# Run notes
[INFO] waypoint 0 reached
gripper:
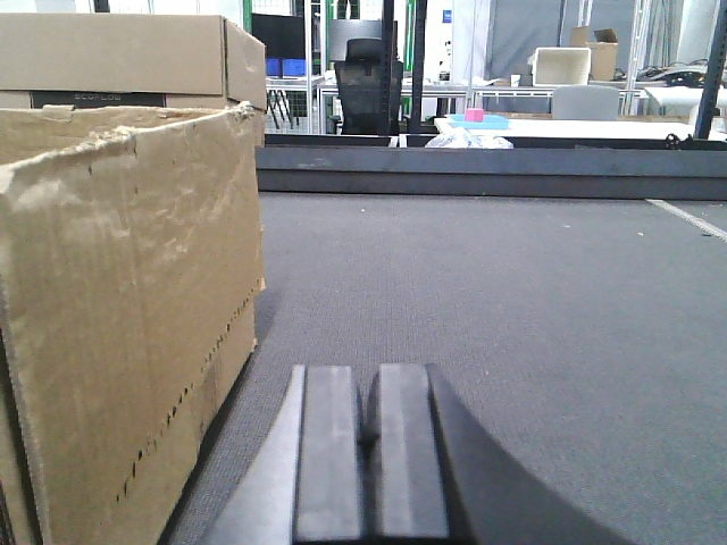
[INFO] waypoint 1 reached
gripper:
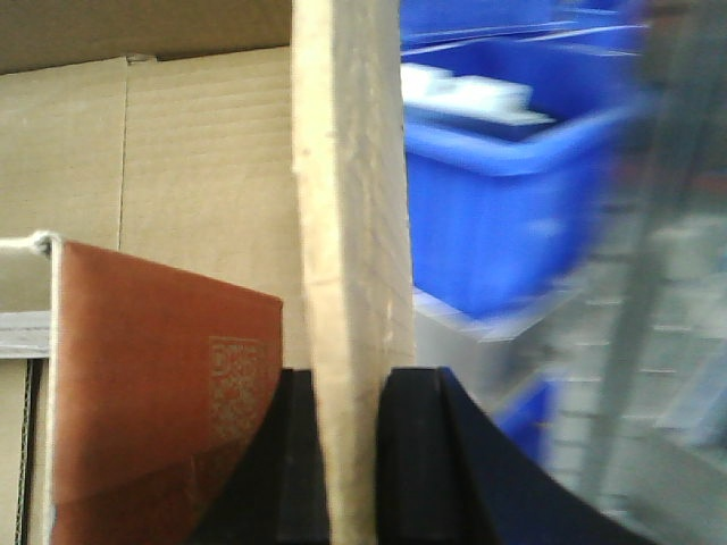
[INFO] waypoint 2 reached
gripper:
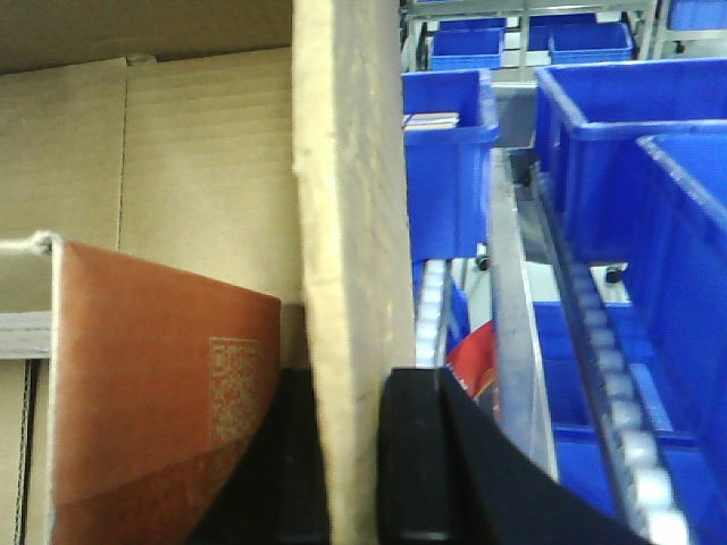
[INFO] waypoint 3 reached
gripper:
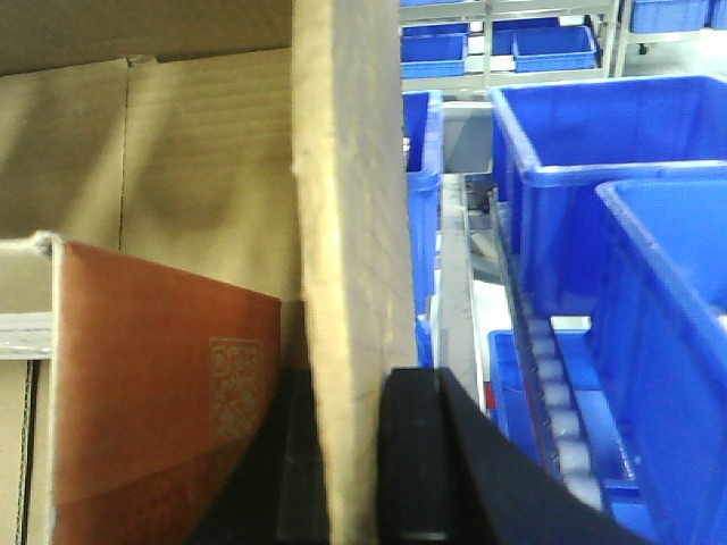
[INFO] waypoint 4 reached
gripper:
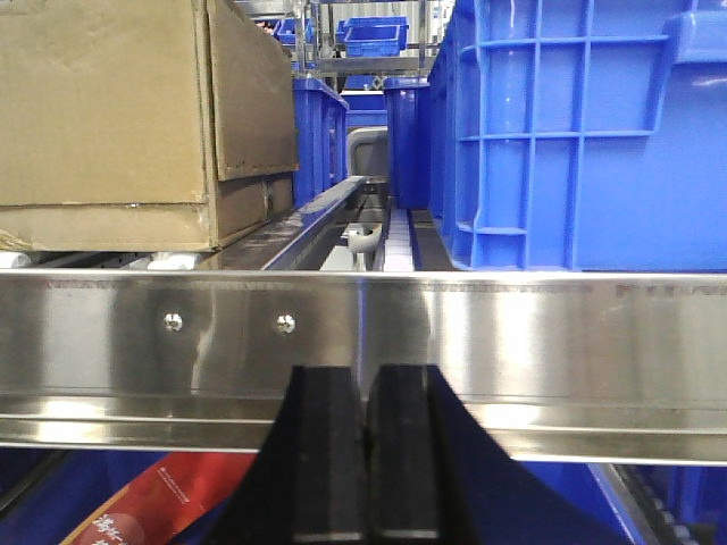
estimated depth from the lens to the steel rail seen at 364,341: 282mm
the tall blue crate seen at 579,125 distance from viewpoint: 305mm
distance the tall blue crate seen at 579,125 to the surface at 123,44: 321mm
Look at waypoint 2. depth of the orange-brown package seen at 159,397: 117mm
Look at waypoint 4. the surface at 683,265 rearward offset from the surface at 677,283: 63mm
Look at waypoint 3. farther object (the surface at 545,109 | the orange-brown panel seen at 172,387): The surface at 545,109
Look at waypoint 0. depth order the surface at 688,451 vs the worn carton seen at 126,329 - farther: The surface at 688,451
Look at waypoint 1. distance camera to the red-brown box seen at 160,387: 135mm
